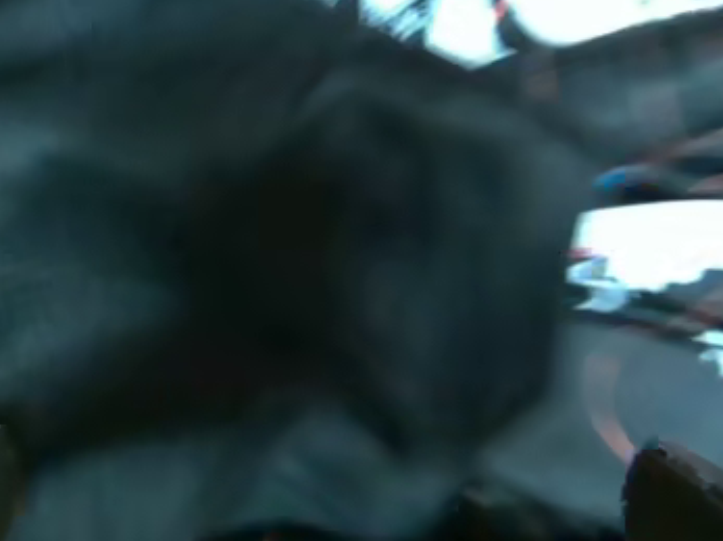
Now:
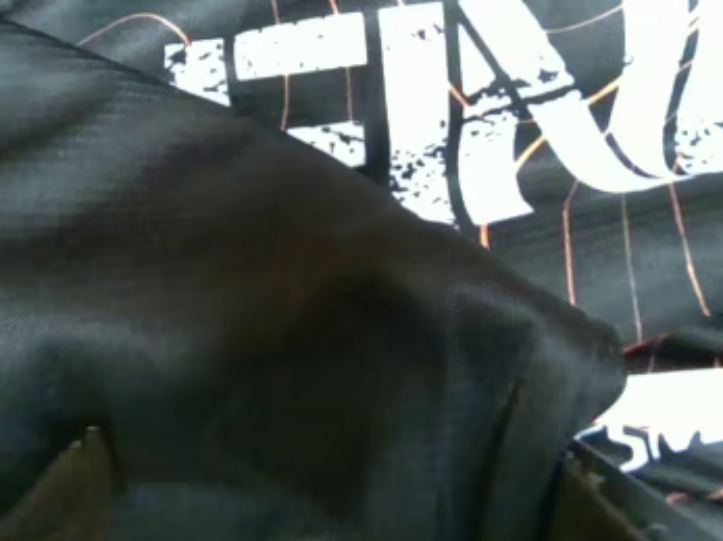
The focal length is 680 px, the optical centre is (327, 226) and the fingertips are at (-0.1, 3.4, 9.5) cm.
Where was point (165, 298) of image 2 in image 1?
[148, 128]
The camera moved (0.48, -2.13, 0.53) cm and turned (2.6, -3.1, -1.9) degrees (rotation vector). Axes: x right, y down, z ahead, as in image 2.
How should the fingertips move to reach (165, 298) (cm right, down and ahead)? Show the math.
Match in image 1: (148, 128)
Lens distortion: small
Without the rotation = (148, 128) rotated by (-2.6, 3.1, 1.9) degrees = (190, 155)
Shift in y = 155 - 298 = -143 px
Pixels from centre = 155 - 226 = -71 px
Depth = (focal length × move down - pixels from centre × move ahead) / shift = (680 × (-2.13) - (-71) × 0.53) / (-143) = (-1448.4 - (-37.63)) / (-143) = -1410.77 / (-143) = 9.9 cm
Right of the camera = (x - centre x) × depth / focal length = (165 - 327) × 9.9 / 680 = -2.4 cm
Down from the camera = (y - centre y) × depth / focal length = (298 - 226) × 9.9 / 680 = 1.0 cm
From the fingertips = (right, down, depth) - fingertips = (-2.4, 1.0, 9.9) - (-0.1, 3.4, 9.5) = (-2.3, -2.4, 0.4) cm
Would closing now pinch that exact spot? no
